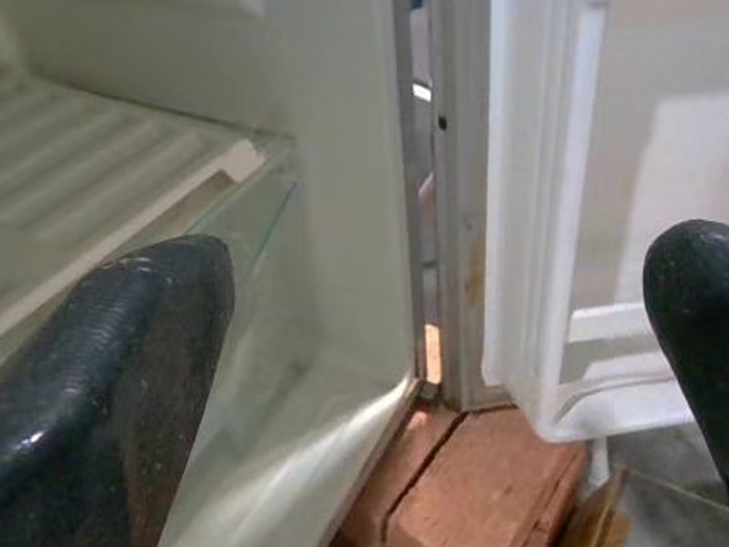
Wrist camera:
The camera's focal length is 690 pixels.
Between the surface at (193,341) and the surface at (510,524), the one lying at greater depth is the surface at (510,524).
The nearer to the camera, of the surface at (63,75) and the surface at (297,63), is the surface at (297,63).
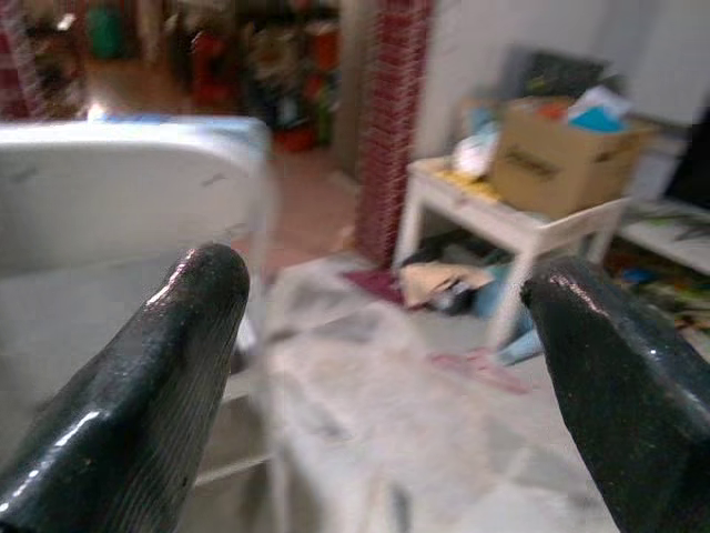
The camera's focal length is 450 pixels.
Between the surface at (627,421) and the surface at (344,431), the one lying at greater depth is the surface at (344,431).
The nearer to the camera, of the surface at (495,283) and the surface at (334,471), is the surface at (334,471).
